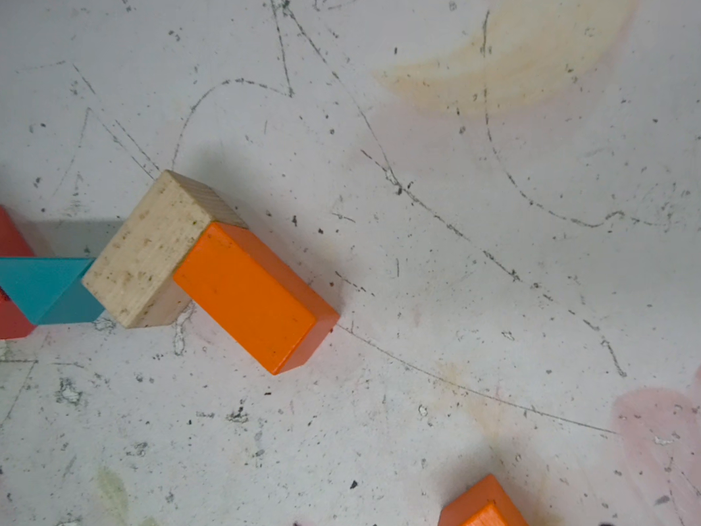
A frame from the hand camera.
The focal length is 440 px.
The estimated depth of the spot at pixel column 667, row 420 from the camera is 6.5 in.
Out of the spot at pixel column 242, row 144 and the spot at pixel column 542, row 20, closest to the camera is the spot at pixel column 542, row 20.
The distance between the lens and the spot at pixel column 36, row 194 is 10.5 in.
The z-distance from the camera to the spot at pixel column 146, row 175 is 9.8 in.
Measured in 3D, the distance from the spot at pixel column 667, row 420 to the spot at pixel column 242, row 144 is 9.0 in.
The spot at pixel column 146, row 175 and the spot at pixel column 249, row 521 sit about 6.5 in from each other.
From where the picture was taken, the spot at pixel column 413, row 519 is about 7.8 in away.
